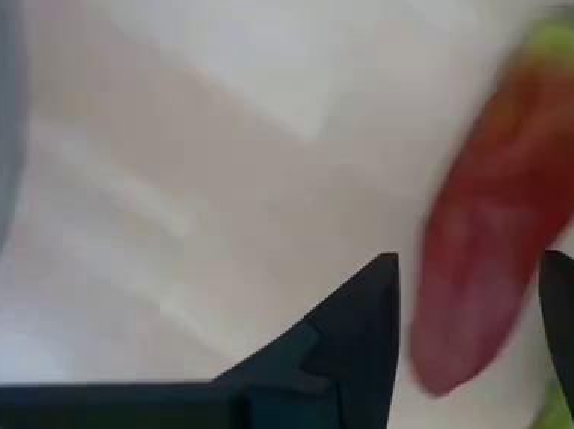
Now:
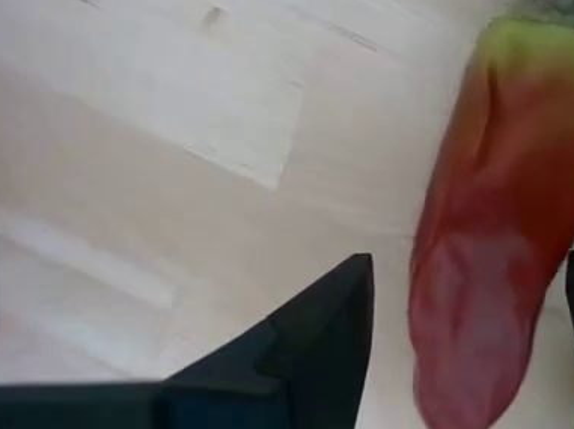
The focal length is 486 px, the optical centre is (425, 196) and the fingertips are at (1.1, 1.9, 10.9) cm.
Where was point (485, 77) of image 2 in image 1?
[529, 66]
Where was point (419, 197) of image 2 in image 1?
[440, 168]
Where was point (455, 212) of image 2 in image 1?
[478, 178]
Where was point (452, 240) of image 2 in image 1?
[470, 201]
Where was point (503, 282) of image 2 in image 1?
[509, 247]
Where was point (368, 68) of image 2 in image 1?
[416, 49]
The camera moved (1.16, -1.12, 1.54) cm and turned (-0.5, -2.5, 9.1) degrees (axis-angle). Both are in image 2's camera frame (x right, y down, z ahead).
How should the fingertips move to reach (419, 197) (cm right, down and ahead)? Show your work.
In image 1: (440, 168)
Lens distortion: small
Corrected for the turn = (440, 168) rotated by (0.5, 2.5, -9.1) degrees = (456, 160)
Shift in x = 456 - 419 = 37 px
Pixels from centre = 456 - 425 = 31 px
Depth = (focal length · move right - pixels from centre · move ahead) / shift = (486 · 1.16 - 31 · 1.54) / 37 = (563.76 - 47.74) / 37 = 516.02 / 37 = 13.9 cm
Right of the camera = (x - centre x) · depth / focal length = (419 - 425) · 13.9 / 486 = -0.2 cm
Down from the camera = (y - centre y) · depth / focal length = (197 - 196) · 13.9 / 486 = 0.0 cm
From the fingertips = (right, down, depth) - fingertips = (-0.2, 0.0, 13.9) - (1.1, 1.9, 10.9) = (-1.3, -1.9, 3.0) cm
Would the fingertips close on that exact spot? no
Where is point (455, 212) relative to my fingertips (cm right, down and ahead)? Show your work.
In image 1: (478, 178)
Lens distortion: small
Corrected for the turn = (478, 178) rotated by (0.5, 2.5, -9.1) degrees = (496, 164)
Shift in y = 164 - 212 = -48 px
Pixels from centre = 164 - 196 = -32 px
Depth = (focal length · move down - pixels from centre · move ahead) / shift = (486 · (-1.12) - (-32) · 1.54) / (-48) = (-544.32 - (-49.28)) / (-48) = -495.04 / (-48) = 10.3 cm
Right of the camera = (x - centre x) · depth / focal length = (455 - 425) · 10.3 / 486 = 0.6 cm
Down from the camera = (y - centre y) · depth / focal length = (212 - 196) · 10.3 / 486 = 0.3 cm
From the fingertips = (right, down, depth) - fingertips = (0.6, 0.3, 10.3) - (1.1, 1.9, 10.9) = (-0.5, -1.6, -0.6) cm
Would the fingertips close on that exact spot? maybe
